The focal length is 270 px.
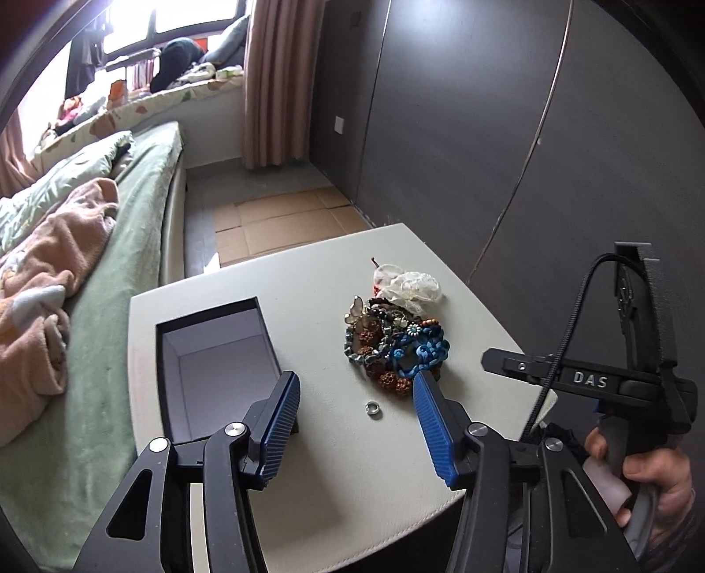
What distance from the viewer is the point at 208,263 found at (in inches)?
37.34

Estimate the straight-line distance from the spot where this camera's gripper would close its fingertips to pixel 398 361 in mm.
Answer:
141

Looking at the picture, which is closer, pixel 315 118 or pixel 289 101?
pixel 289 101

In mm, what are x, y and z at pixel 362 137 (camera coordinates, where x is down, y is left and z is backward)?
(-758, -36, -1049)

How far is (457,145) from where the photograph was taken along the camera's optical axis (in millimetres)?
649

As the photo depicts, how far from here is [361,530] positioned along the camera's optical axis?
16.5cm

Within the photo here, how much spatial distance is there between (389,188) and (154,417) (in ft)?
3.476

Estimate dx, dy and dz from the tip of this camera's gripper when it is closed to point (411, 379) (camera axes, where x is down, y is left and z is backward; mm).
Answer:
(35, -55, -120)

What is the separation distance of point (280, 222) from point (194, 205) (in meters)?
0.550

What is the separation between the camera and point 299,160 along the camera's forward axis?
164.9 centimetres

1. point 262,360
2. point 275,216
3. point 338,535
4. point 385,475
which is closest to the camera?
point 338,535

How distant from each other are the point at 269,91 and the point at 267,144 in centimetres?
33.9

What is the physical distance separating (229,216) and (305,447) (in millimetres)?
1243

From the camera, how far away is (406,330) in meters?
0.277

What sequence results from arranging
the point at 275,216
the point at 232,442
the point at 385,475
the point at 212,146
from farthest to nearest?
the point at 212,146
the point at 275,216
the point at 385,475
the point at 232,442

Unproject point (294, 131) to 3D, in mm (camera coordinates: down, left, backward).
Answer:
(-1074, 366, -1381)

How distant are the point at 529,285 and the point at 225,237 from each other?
113.9 cm

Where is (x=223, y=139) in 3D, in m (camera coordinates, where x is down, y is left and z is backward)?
(-1.031, 0.811, -1.302)

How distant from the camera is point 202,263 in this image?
94.7 centimetres

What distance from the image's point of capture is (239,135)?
1337 mm

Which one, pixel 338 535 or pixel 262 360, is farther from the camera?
pixel 262 360

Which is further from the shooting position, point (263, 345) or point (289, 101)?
point (289, 101)

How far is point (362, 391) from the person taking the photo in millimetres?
253

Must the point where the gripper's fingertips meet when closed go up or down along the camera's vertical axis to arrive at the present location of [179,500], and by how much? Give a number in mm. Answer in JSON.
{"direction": "down", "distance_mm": 21}

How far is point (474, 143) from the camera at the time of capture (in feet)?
1.946

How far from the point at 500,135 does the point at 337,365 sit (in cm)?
67.1

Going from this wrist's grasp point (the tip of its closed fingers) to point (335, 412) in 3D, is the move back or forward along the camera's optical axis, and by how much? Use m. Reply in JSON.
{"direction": "forward", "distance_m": 0.105}
